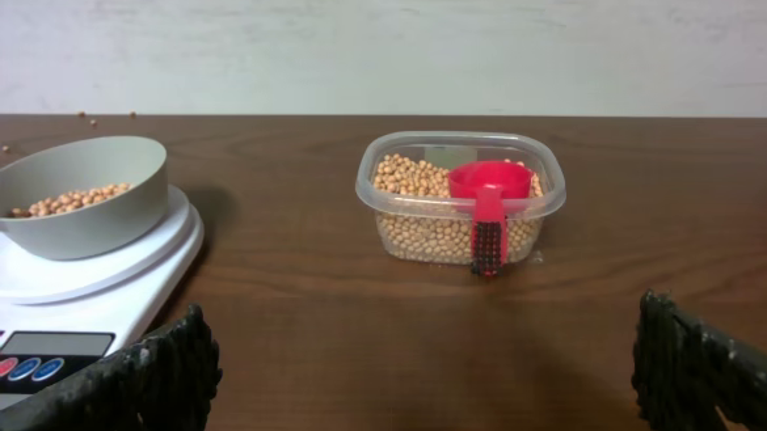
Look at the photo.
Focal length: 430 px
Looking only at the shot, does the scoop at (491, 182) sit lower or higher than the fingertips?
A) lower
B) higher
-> B) higher
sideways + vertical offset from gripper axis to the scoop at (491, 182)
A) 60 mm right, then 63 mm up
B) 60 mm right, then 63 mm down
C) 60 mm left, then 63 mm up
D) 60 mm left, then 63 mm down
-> B) 60 mm right, then 63 mm down
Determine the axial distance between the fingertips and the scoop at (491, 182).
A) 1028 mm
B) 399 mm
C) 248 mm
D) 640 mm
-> C) 248 mm
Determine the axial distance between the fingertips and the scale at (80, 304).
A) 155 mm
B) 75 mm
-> A) 155 mm
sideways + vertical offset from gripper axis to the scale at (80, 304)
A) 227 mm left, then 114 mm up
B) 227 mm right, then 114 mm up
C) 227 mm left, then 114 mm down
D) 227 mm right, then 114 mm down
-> C) 227 mm left, then 114 mm down
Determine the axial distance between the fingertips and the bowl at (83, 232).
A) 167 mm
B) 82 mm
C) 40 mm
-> A) 167 mm
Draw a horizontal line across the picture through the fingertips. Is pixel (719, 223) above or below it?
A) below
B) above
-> B) above
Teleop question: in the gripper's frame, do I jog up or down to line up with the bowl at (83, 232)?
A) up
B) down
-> B) down
